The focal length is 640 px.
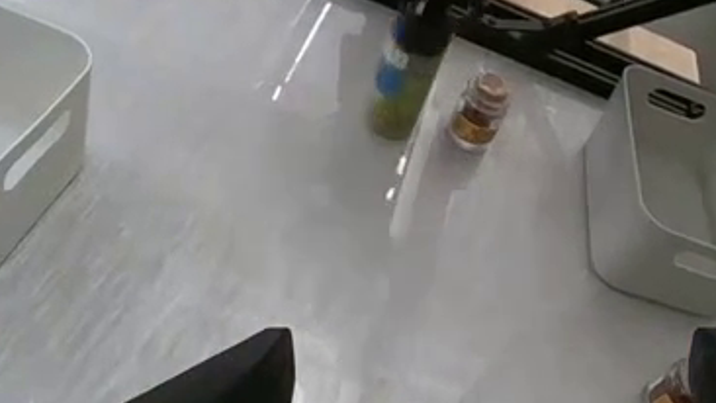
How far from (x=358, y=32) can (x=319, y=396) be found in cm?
35.0

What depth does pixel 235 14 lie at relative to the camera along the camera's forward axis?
56.2 cm

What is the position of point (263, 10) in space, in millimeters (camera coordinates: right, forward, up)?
(-80, 575, 164)

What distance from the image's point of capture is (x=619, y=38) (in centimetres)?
69.2

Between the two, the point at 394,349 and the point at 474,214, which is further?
the point at 474,214

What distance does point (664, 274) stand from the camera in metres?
0.433

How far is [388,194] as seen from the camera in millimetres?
474

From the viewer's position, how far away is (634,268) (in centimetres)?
43.6

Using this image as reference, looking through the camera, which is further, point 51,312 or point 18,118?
point 18,118

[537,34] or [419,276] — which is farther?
[537,34]

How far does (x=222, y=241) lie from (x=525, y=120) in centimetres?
30.1

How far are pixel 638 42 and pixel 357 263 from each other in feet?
1.565

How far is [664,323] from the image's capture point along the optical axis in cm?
45.4

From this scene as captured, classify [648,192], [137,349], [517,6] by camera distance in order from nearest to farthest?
1. [137,349]
2. [648,192]
3. [517,6]

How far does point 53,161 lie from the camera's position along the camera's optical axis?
1.243 feet

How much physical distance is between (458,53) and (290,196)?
0.254 m

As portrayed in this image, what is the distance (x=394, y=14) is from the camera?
2.040 feet

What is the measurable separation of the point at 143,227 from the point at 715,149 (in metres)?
0.478

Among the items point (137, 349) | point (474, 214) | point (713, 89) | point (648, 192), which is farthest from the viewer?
point (713, 89)

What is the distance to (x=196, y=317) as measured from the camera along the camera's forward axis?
37.8 cm

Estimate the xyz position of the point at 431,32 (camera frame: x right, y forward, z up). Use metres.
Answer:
(0.053, 0.455, 0.119)

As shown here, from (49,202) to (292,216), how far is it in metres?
0.143

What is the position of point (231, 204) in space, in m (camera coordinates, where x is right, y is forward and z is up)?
(-0.082, 0.435, -0.003)
